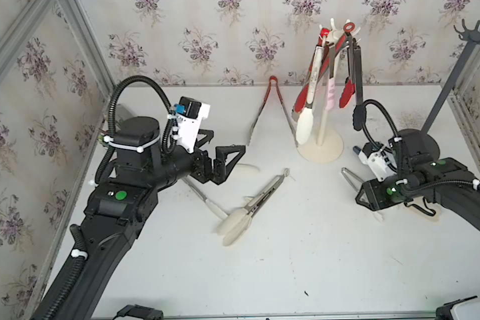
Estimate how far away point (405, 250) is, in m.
0.900
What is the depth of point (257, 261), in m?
0.862
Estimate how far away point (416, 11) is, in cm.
108.1
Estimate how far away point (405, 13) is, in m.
1.088
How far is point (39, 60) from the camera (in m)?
0.911
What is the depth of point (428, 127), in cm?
99.7
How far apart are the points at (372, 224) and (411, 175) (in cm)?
31.0
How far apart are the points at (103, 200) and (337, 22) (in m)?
0.845
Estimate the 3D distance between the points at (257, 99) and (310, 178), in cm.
34.5
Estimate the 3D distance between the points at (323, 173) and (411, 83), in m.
0.508
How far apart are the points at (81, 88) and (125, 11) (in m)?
0.272
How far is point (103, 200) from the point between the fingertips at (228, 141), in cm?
26.9
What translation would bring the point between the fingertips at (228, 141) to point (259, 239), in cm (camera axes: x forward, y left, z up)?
17.2, -5.4, -25.2
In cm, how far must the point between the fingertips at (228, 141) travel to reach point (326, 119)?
34.2
